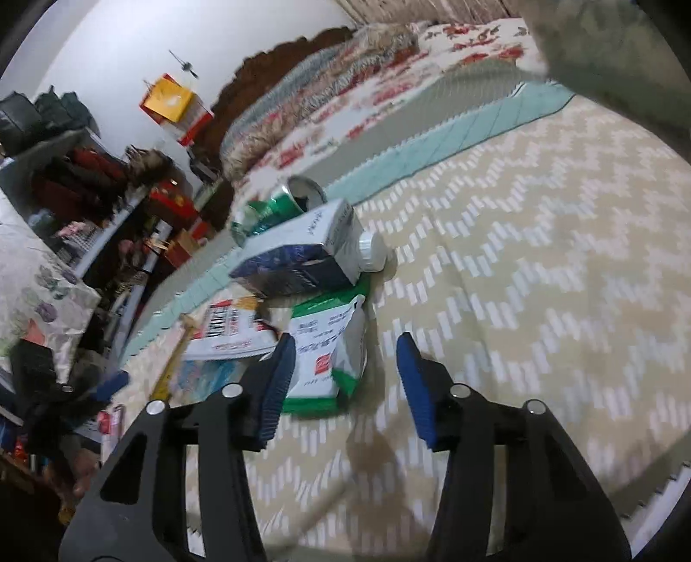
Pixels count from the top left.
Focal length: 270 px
Input: Please determine how far apart the surface at 325,496 and the surface at 474,292 are.
A. 139 mm
B. 412 mm
C. 240 mm
Output: A
Input: Please determine how far apart the surface at 534,103 and the surface at 279,500 are.
A. 426 mm
B. 299 mm
Output: A
Input: Please determine how far apart the surface at 371,236 and the surface at 567,345 are.
A. 241 mm
B. 40 mm
C. 132 mm
D. 72 mm
Output: C
Input: Is the surface at 474,292 nearer to the camera than the surface at 534,103, or the other way round?
A. the surface at 474,292
B. the surface at 534,103
Output: A
Input: Depth check: is the surface at 371,236 in front of the surface at 567,345 from the camera's point of view?
A. No
B. Yes
Output: A
